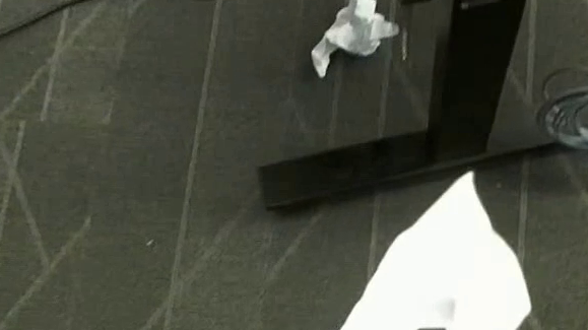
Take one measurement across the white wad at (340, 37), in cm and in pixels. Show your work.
Real size ≈ 13.5 cm
Edge pixels: (311, 58), (377, 12)
Apparent size = √((377 − 311)² + (58 − 12)²) = 80 px
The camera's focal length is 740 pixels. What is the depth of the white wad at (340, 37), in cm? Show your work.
Distance from the camera = focal length × real size ÷ apparent size = 740 × 13.5 ÷ 80 = 124.9 cm
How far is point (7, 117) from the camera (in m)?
1.285
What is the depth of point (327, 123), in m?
1.231
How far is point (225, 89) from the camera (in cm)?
126.2
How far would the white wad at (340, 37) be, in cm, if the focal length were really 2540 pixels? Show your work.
Distance from the camera = focal length × real size ÷ apparent size = 2540 × 13.5 ÷ 80 = 428.6 cm
